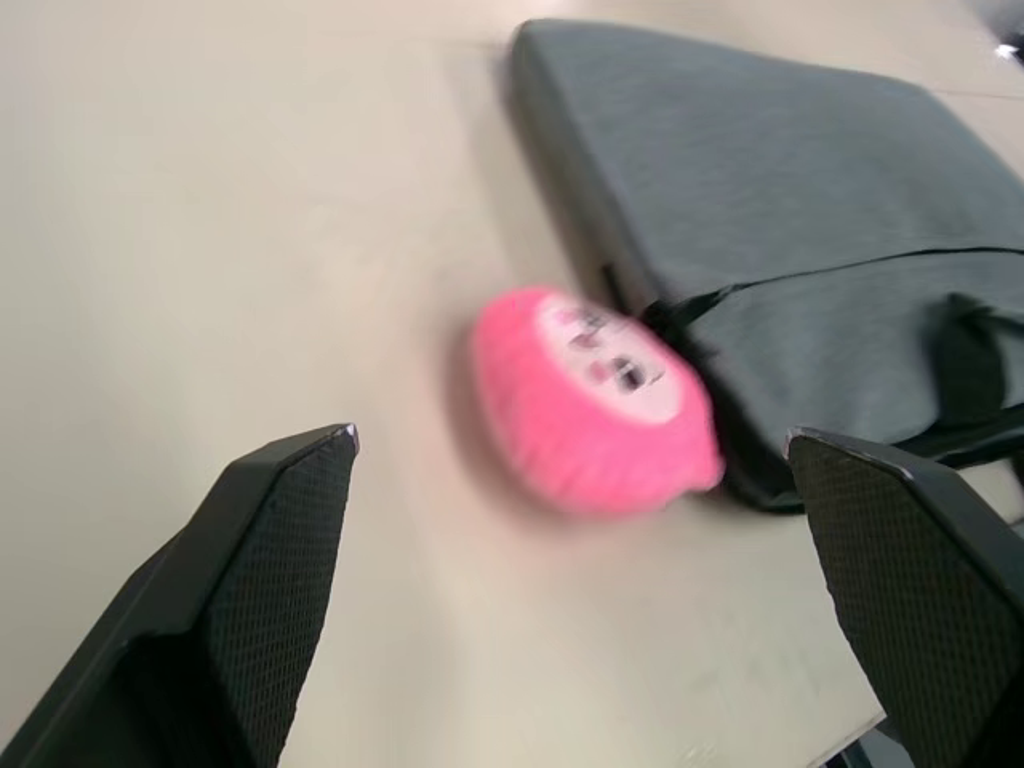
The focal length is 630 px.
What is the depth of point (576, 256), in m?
0.293
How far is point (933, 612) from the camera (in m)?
0.067
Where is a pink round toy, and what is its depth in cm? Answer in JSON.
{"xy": [589, 404], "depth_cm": 19.7}
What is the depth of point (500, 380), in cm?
20.8
